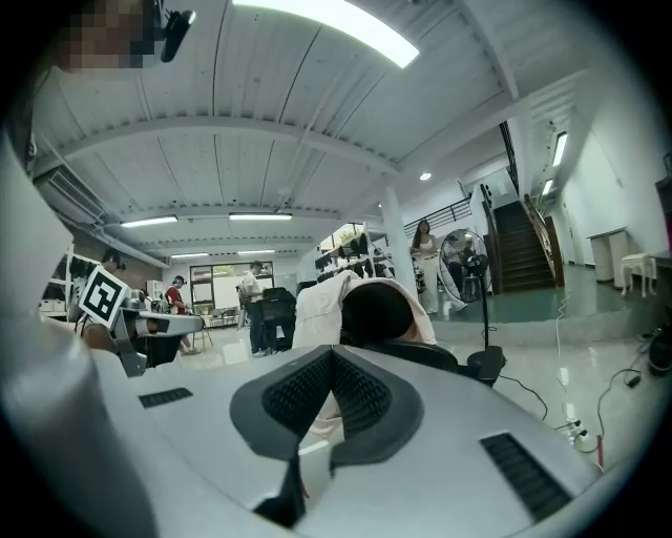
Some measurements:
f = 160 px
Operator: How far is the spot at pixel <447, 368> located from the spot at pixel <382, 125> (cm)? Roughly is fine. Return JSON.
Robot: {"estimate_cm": 239}
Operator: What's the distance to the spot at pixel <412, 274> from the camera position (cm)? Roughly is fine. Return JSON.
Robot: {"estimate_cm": 245}
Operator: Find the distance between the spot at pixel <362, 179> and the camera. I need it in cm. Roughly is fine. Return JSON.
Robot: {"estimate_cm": 269}
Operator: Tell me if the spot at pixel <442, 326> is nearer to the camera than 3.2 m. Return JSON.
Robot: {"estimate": true}
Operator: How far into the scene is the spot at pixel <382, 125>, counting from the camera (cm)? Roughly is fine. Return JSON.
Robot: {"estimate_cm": 156}
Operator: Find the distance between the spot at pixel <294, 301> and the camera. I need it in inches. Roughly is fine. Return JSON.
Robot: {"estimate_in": 77}
